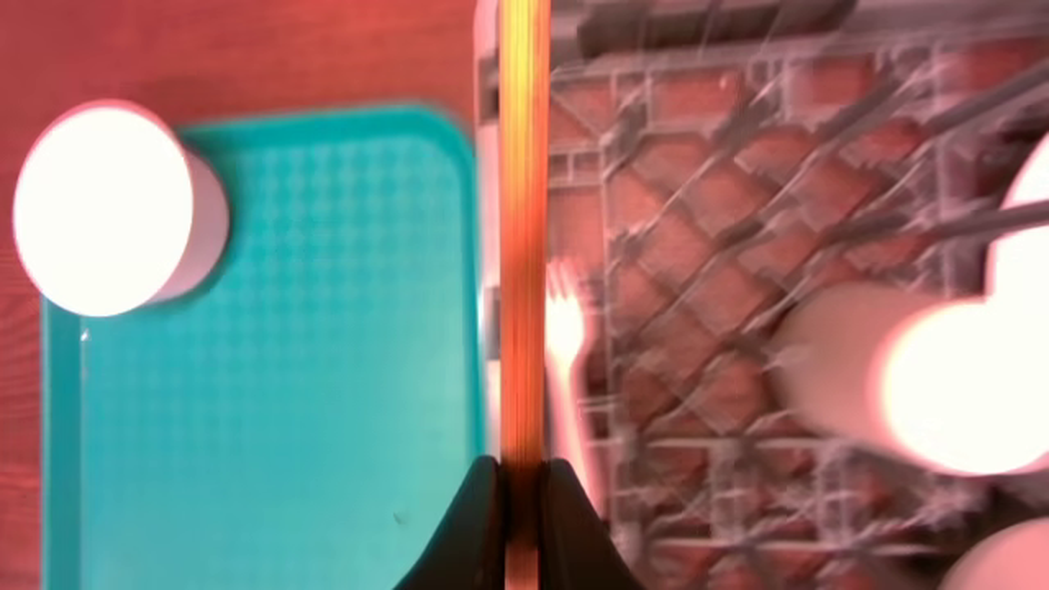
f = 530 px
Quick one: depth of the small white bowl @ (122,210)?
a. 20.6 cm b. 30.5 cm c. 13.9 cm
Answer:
b
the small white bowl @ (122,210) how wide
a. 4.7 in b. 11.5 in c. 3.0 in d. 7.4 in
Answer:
a
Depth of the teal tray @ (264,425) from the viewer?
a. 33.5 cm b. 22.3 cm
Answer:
a
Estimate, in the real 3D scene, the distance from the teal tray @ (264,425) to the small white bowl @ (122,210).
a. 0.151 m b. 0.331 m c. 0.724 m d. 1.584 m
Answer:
a
